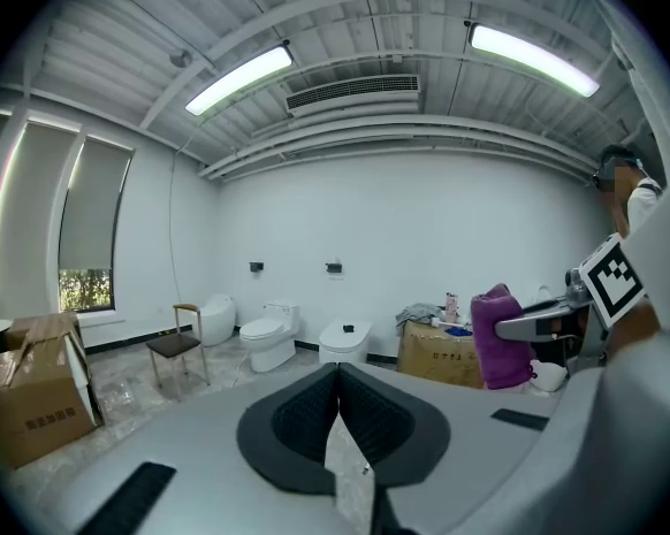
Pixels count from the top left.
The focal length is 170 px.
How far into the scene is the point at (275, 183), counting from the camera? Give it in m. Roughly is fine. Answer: 2.3 m
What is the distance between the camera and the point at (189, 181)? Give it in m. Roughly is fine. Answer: 2.2 m
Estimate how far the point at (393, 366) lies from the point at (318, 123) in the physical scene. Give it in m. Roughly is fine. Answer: 2.8 m
